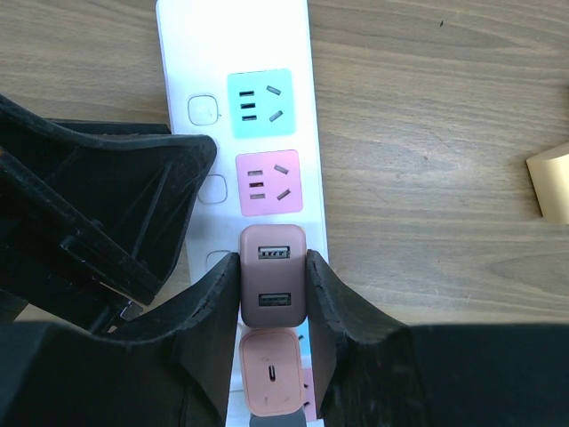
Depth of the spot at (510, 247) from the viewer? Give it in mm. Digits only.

233

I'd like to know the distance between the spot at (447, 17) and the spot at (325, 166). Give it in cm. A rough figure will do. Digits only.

12

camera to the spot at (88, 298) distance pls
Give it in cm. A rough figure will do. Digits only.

12

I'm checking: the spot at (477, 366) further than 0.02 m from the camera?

yes

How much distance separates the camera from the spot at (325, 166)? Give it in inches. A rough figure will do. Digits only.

9

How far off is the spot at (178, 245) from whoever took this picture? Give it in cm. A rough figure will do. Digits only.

16

